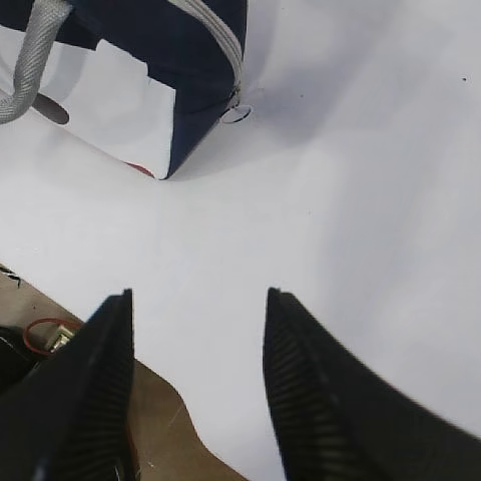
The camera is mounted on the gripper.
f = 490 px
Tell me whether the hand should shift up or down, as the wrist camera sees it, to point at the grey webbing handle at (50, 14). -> up
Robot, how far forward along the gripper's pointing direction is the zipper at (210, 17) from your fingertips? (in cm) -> 24
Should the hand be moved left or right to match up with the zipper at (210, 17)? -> right
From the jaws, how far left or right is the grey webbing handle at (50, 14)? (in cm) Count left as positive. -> 8
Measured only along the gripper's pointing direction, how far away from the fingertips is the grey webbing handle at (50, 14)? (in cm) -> 21
